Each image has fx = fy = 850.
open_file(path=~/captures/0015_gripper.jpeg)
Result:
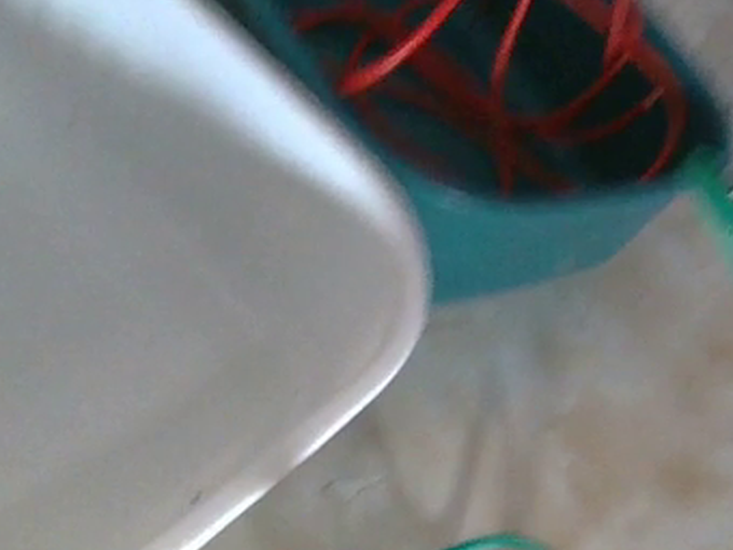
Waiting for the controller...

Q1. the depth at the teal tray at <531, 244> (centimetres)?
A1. 25.2 cm.

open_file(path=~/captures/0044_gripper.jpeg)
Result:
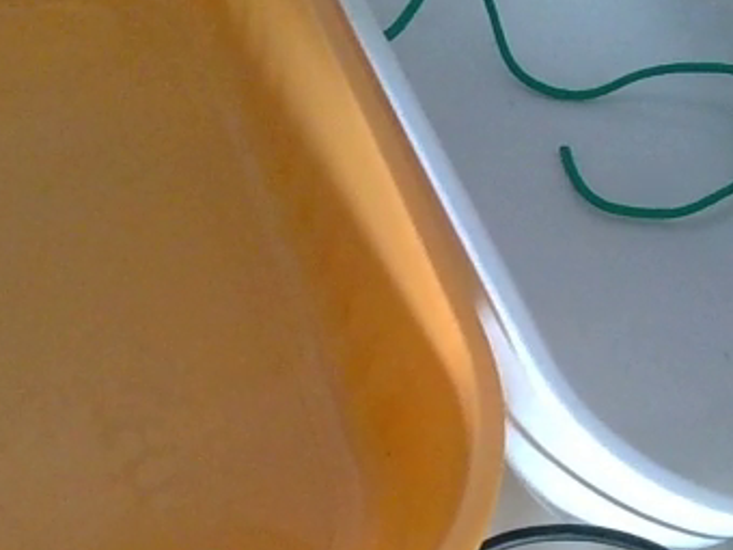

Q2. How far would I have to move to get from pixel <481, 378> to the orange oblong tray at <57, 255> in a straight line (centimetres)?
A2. 12.7 cm.

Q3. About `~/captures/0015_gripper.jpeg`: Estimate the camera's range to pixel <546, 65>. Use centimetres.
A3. 36.0 cm.

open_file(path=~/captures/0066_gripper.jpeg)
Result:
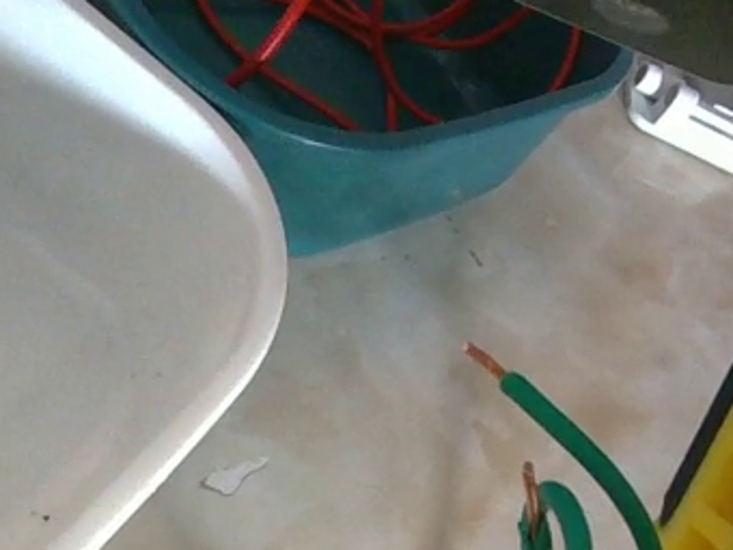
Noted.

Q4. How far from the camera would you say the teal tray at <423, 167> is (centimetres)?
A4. 21.7 cm.

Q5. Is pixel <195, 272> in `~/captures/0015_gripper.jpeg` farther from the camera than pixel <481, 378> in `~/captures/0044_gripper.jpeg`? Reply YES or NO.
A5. YES.

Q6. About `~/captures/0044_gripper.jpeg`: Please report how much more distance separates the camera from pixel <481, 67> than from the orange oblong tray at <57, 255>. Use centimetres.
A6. 5.3 cm.

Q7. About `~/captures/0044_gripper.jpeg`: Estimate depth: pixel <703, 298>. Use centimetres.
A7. 23.7 cm.

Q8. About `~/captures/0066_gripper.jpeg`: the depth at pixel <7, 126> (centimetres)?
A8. 21.0 cm.

